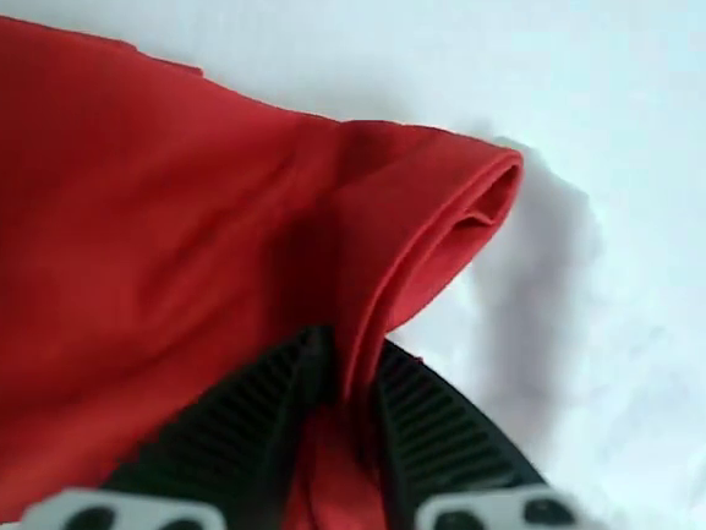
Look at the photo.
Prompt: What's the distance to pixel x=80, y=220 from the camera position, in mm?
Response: 141 millimetres

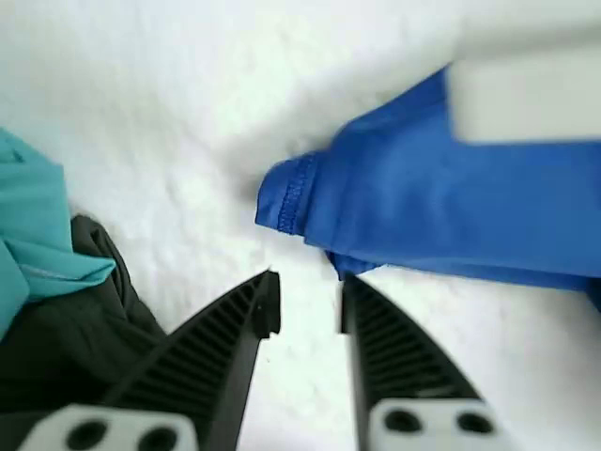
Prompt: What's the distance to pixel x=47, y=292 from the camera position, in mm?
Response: 178 millimetres

